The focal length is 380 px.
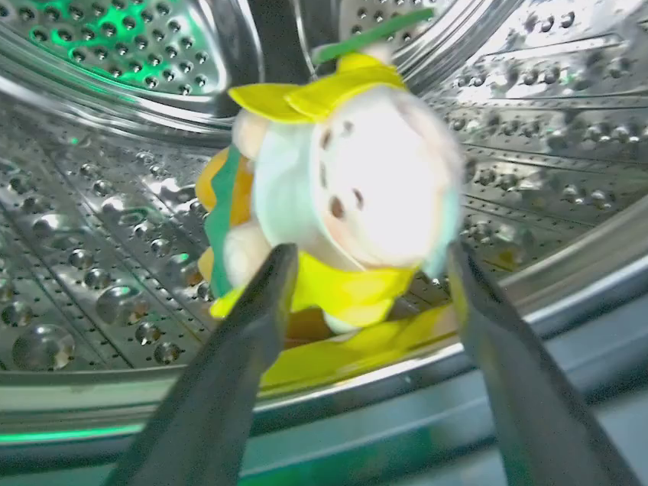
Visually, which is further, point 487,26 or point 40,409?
point 487,26

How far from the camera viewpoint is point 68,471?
0.360 ft

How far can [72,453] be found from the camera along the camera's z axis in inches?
4.47

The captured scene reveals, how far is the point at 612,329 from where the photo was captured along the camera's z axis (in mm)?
106

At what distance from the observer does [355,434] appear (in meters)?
0.125

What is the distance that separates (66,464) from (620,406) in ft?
0.519

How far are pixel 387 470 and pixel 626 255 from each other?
106 mm

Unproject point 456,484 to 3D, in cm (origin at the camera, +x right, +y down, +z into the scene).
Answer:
(4.0, 7.4, 11.0)

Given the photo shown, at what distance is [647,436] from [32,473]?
16.6 centimetres

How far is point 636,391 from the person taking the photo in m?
0.097

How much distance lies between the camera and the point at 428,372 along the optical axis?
0.412 ft

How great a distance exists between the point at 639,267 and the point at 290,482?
131 millimetres

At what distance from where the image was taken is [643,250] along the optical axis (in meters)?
0.106

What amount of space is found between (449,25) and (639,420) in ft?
1.088

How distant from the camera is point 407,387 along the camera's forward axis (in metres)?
0.128

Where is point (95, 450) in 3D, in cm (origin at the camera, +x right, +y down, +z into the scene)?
(-6.4, 5.9, 11.5)

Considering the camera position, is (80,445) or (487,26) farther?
(487,26)

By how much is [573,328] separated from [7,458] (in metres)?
0.166

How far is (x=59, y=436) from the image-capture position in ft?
0.370

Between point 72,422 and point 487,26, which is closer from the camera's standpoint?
point 72,422

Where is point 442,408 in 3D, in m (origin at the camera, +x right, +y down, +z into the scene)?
(0.040, 0.056, 0.123)
